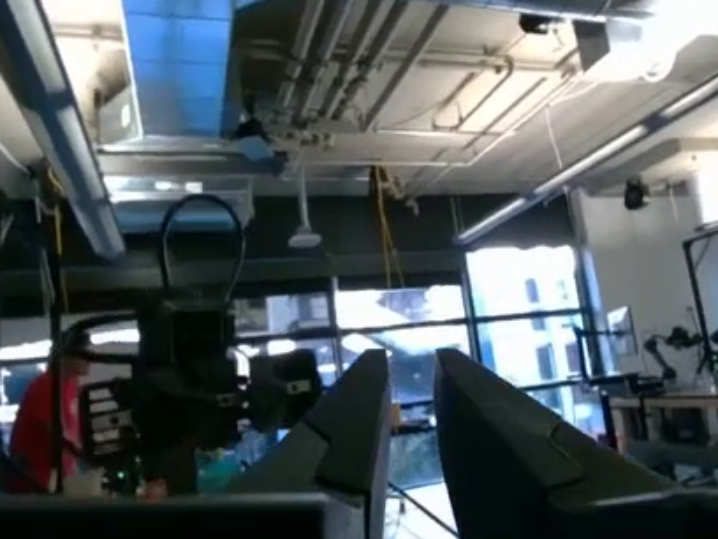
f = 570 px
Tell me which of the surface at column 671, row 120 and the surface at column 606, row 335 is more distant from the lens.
the surface at column 606, row 335

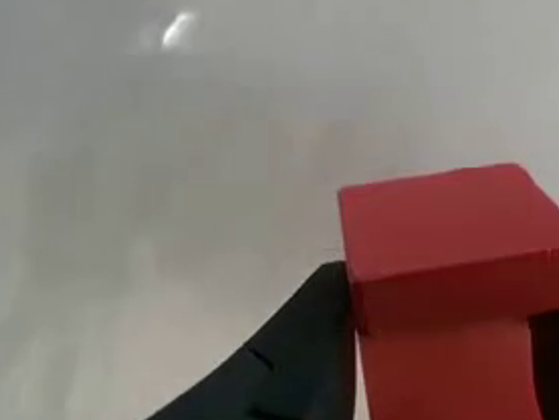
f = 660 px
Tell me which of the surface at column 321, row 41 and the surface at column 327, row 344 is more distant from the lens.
the surface at column 321, row 41

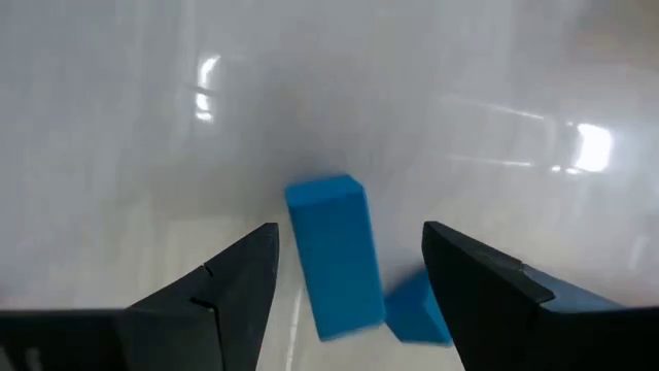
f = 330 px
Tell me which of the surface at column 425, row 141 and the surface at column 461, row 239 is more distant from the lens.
the surface at column 425, row 141

